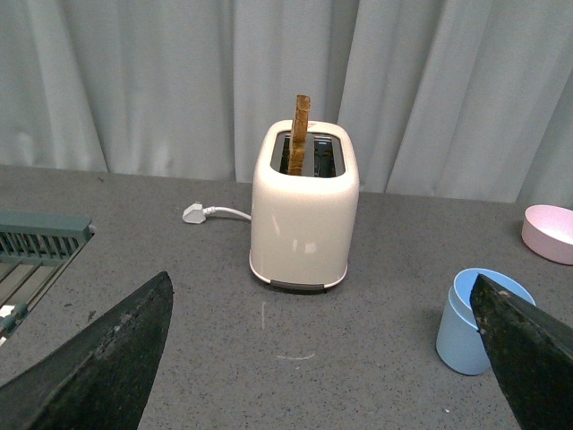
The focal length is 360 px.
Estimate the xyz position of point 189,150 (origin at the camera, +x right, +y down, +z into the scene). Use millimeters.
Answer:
(-193, -138, 713)

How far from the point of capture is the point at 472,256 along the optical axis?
22.50 inches

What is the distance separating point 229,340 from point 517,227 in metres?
0.556

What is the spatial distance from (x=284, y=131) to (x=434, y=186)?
14.18 inches

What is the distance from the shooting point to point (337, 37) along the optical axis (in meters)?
0.592

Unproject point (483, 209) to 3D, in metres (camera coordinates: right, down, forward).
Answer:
(0.388, -0.022, 0.697)

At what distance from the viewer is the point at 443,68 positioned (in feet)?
1.888

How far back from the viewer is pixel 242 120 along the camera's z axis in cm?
66.6

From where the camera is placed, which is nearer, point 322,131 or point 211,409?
point 211,409

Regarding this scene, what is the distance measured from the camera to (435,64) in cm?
56.8

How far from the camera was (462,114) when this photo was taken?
24.77 inches

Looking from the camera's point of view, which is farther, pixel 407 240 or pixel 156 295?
pixel 407 240

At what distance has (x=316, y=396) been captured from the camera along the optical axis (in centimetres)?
36.4

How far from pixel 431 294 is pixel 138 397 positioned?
48.1cm

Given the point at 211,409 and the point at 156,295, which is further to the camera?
the point at 211,409

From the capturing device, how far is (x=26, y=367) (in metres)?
0.374

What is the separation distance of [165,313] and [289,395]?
312 millimetres

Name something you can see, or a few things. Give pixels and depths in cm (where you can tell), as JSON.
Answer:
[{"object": "green rack", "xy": [37, 238], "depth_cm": 58.5}, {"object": "nested cups", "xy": [469, 324]}]
